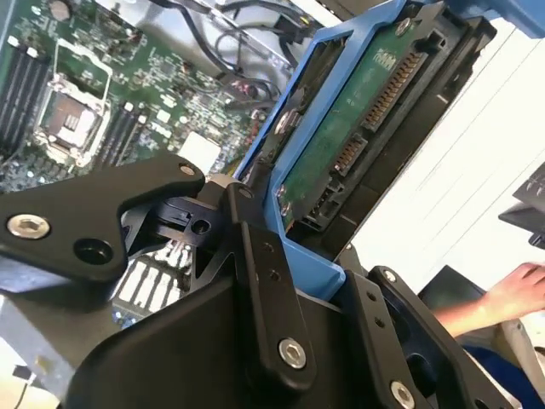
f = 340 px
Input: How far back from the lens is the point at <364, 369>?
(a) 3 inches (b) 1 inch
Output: (a) 3 inches
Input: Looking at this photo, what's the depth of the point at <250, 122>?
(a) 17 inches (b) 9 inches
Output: (a) 17 inches
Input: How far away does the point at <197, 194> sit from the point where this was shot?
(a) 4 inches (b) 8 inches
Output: (a) 4 inches
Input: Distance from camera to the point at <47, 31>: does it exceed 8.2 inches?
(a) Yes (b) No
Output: (a) Yes
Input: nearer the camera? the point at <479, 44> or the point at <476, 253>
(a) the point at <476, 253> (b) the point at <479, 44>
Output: (b) the point at <479, 44>
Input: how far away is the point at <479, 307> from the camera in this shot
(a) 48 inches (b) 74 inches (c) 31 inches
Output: (c) 31 inches
